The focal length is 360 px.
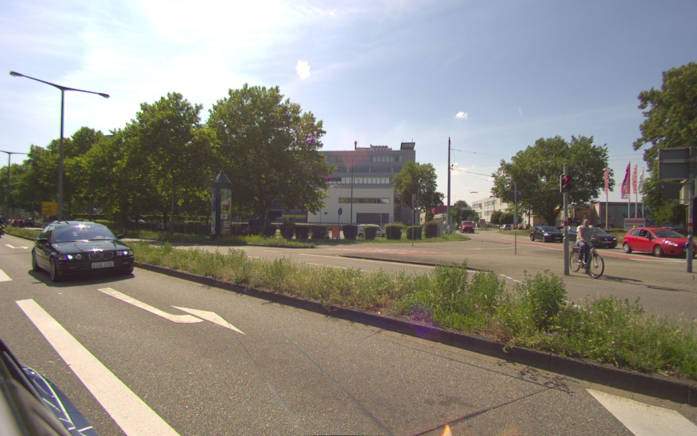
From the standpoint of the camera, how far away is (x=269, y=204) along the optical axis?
35695 mm

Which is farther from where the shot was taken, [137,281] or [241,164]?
[241,164]

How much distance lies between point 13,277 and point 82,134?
52.5 m

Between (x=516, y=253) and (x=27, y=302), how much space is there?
69.8ft

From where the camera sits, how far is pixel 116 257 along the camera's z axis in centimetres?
954

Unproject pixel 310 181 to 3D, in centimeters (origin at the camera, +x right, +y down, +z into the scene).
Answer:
(-368, -385, 4037)

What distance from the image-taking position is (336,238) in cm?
3008

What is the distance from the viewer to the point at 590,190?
77.1 m

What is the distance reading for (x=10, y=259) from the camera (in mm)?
13946

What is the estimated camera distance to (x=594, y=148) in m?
78.2

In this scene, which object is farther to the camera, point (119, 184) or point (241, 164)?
point (119, 184)

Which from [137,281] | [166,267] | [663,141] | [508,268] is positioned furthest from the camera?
[663,141]

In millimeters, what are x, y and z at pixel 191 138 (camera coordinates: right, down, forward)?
(-13400, -6677, 32025)

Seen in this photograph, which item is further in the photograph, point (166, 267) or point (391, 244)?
point (391, 244)

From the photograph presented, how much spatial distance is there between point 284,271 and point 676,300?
26.4 feet

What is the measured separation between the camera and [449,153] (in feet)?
124

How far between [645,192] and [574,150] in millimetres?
21851

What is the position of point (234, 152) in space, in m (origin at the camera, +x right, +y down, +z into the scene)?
(-10.71, -6.18, 35.61)

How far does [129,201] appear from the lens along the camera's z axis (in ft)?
157

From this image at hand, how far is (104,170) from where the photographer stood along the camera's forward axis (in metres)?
38.8

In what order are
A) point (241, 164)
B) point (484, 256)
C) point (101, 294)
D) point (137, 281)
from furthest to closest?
1. point (241, 164)
2. point (484, 256)
3. point (137, 281)
4. point (101, 294)

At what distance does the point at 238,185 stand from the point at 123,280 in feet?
84.3

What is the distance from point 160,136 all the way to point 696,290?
1385 inches
